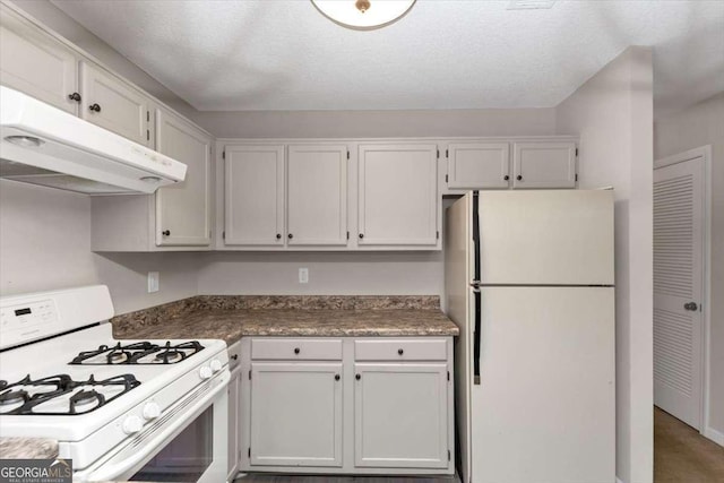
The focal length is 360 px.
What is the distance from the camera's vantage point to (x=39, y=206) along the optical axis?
1.50 m

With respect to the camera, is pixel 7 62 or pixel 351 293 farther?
pixel 351 293

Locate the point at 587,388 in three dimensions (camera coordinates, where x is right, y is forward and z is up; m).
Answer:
(1.18, 1.88, -0.77)

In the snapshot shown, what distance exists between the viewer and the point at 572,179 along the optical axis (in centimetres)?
237

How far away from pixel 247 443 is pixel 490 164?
229 centimetres

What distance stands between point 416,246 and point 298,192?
0.87 m

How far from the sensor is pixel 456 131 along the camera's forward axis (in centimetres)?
271

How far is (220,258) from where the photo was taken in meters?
2.73

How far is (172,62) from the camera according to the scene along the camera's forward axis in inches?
80.7

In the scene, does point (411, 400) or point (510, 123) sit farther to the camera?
point (510, 123)

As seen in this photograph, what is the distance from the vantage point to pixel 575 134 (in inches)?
94.9

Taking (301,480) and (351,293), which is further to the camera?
(351,293)

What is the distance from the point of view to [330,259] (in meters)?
2.71

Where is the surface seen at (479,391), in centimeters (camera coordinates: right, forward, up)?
(62, 190, -80)

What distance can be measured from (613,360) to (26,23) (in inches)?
113

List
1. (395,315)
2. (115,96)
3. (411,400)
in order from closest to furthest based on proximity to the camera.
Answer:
(115,96)
(411,400)
(395,315)

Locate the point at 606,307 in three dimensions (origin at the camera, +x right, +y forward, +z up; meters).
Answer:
(1.28, 1.87, -0.34)

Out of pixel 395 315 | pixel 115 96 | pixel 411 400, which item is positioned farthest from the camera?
pixel 395 315

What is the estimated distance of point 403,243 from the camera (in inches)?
94.4

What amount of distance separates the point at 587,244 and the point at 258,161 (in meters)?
2.04

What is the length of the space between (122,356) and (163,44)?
1.55m

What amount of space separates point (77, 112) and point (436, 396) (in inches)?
85.0

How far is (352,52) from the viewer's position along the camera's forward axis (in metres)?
1.94
